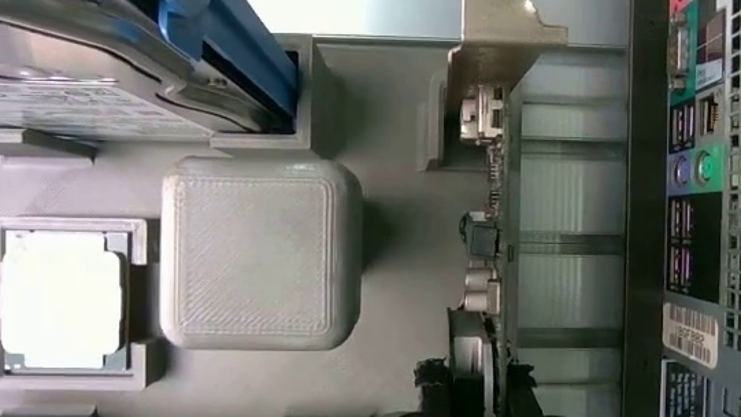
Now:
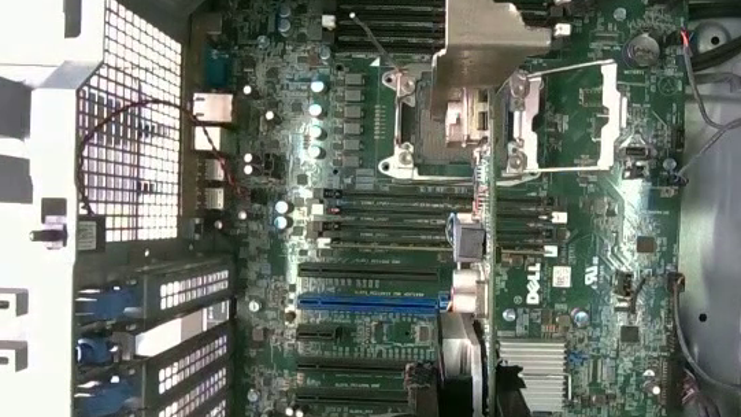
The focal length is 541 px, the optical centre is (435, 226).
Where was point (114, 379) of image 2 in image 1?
out of view
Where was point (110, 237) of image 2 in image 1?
out of view
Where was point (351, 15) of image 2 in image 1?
out of view
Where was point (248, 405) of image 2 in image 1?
out of view
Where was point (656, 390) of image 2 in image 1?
out of view
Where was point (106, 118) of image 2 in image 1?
out of view
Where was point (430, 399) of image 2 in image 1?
on the gripper
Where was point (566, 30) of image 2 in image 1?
out of view
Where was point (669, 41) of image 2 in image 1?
out of view
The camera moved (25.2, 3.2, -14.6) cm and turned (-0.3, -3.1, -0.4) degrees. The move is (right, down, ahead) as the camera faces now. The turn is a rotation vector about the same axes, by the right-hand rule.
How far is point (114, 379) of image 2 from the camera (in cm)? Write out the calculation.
In image 1: out of view, so can't triangulate
Depth ≈ 23.7 cm
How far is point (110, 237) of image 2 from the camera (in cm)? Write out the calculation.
In image 1: out of view, so can't triangulate
Depth ≈ 24.0 cm
